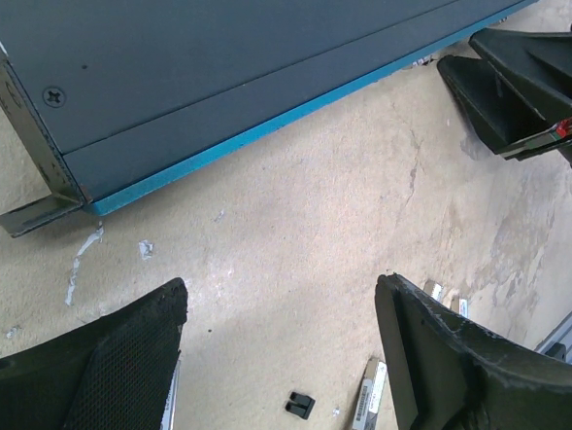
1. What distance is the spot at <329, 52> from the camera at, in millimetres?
173 mm
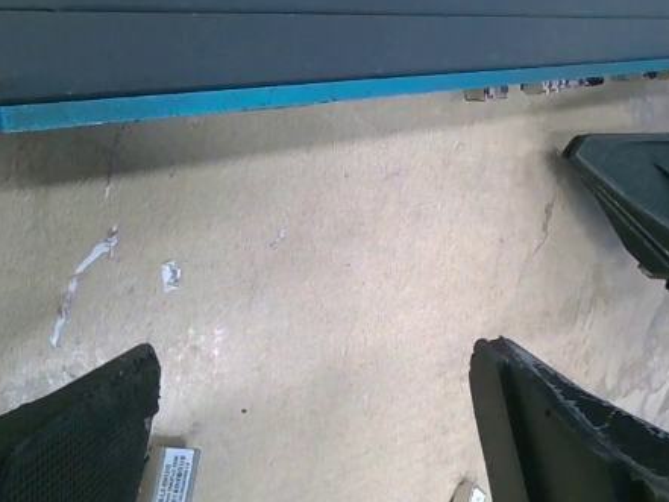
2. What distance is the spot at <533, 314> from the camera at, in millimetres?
306 mm
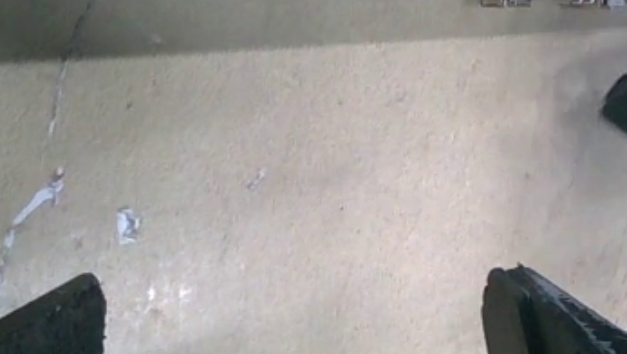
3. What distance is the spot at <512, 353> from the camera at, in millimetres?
143 mm
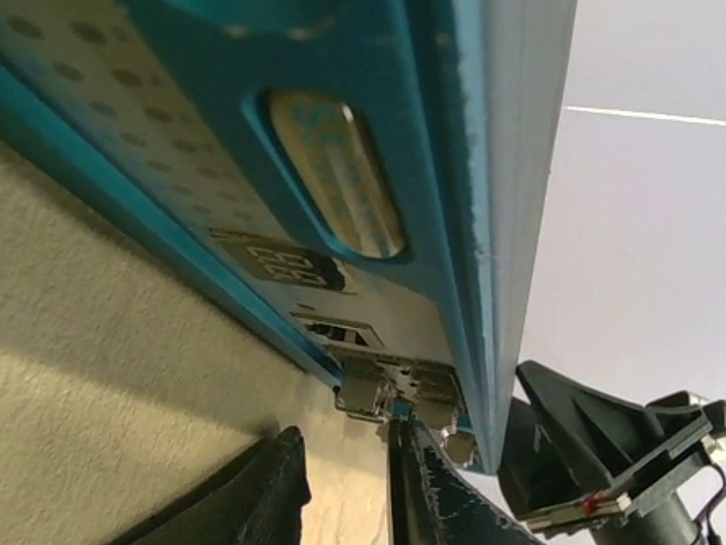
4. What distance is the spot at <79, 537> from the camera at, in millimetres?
85 mm
